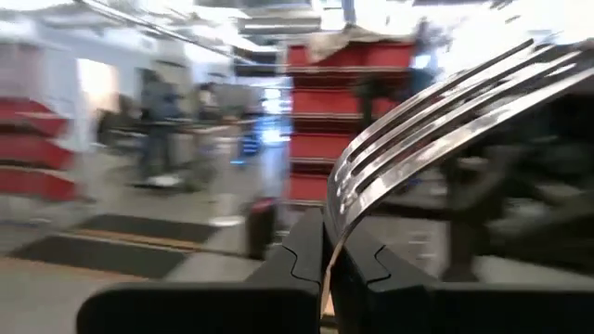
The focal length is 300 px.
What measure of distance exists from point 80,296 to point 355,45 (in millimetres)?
2458

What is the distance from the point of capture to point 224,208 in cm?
314.2

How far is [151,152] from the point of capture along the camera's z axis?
3919mm

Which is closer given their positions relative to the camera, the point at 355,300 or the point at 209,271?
the point at 355,300

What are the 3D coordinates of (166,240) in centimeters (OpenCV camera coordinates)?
(-118.6, 63.0, 266.9)

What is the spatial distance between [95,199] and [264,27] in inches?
122.20

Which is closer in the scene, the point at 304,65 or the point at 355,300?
the point at 355,300

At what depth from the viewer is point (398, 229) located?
2.761 metres

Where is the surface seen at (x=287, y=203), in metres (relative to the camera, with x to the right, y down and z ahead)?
(-0.100, 0.272, 2.452)

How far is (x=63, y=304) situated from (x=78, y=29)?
2939 mm

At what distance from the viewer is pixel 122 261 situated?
2.310m

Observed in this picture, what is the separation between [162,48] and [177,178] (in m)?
1.750

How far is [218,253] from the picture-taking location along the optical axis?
8.177ft

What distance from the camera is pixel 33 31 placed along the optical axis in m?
2.962

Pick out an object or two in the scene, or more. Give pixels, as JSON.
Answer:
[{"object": "fork", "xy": [436, 121]}]

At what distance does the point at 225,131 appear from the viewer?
4514 millimetres

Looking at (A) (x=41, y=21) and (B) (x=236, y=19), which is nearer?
(A) (x=41, y=21)

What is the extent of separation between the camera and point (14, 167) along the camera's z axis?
2.715 metres
